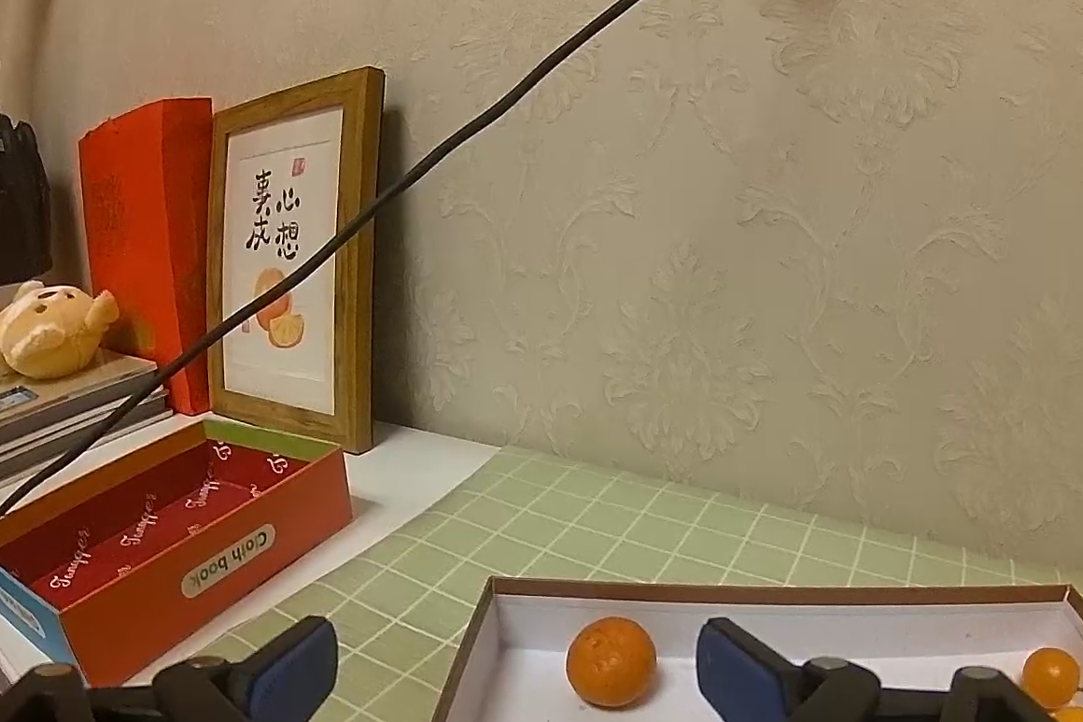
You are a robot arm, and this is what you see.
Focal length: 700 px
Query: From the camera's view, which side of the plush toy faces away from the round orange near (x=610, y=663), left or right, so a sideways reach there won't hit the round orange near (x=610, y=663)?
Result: left
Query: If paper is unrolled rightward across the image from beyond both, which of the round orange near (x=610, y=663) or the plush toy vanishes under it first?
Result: the plush toy
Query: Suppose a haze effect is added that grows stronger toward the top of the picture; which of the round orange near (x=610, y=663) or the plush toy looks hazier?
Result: the plush toy
